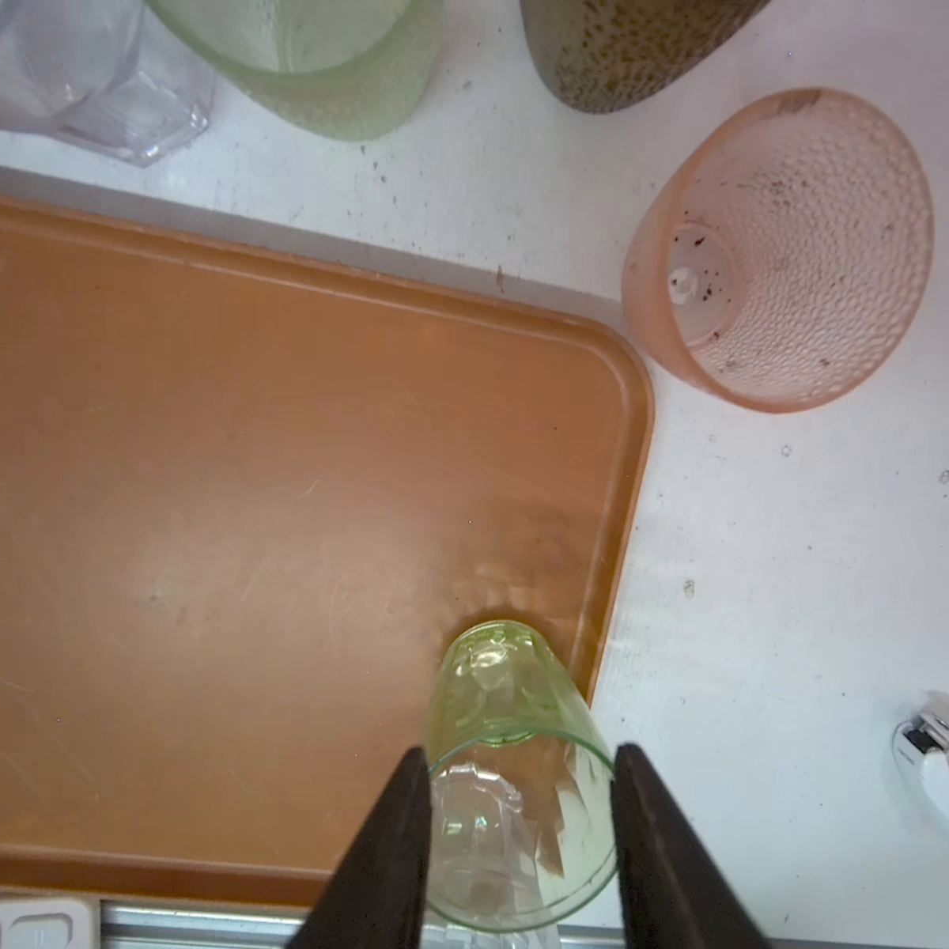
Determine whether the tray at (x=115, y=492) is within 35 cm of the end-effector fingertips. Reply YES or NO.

YES

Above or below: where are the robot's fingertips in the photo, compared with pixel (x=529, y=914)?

above

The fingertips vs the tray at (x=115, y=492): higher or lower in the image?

lower

